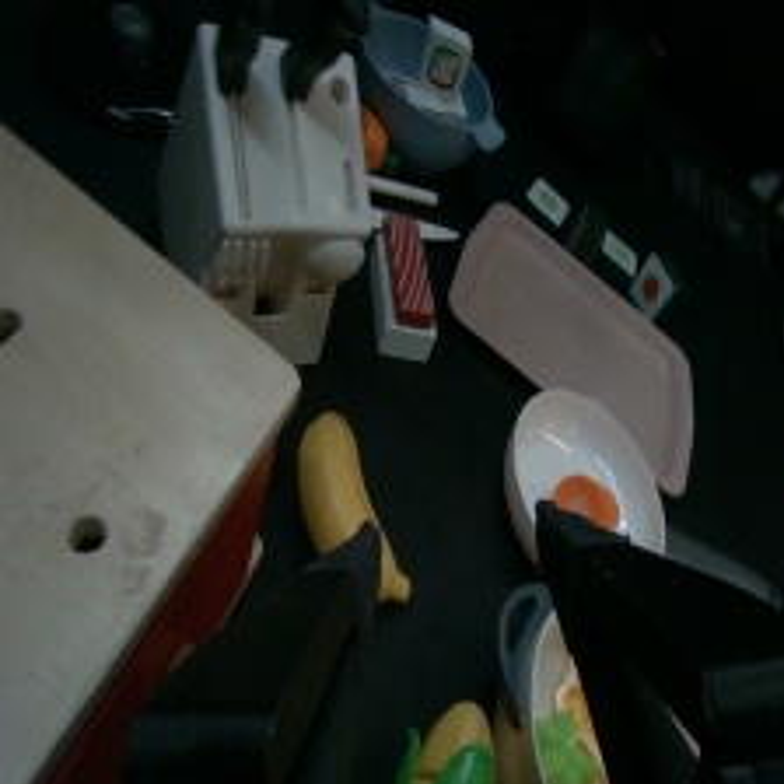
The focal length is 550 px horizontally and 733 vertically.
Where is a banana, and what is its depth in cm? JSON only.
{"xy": [341, 498], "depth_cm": 26.3}
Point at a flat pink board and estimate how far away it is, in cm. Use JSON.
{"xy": [561, 316], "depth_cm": 43.6}
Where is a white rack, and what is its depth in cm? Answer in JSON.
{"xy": [264, 176], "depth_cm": 21.9}
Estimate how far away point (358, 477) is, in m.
0.275
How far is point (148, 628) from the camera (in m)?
0.142
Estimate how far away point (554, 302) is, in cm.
44.1
